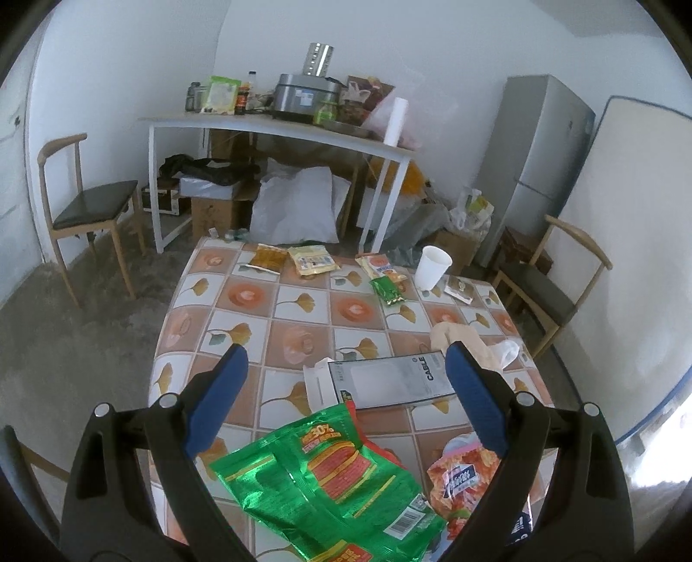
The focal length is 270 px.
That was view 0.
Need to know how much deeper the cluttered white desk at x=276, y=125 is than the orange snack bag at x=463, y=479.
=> ~62.6 centimetres.
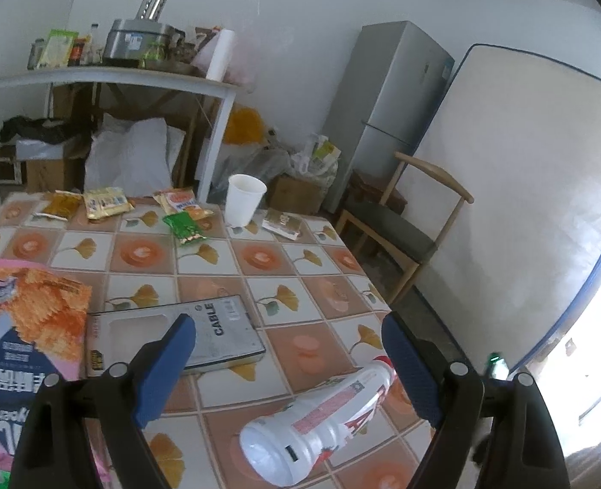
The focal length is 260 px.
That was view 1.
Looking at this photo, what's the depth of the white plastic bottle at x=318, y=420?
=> ~17.0 centimetres.
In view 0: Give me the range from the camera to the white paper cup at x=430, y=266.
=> ~55.9 centimetres.
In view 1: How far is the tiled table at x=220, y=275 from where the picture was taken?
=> ~36.7 centimetres.
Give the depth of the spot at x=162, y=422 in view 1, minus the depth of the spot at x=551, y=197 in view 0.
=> -133.6 centimetres.
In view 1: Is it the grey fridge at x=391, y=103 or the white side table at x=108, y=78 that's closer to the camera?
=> The white side table.
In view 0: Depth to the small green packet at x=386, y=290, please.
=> ~52.3 centimetres.
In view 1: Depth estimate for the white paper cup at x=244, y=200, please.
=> ~46.0 centimetres.
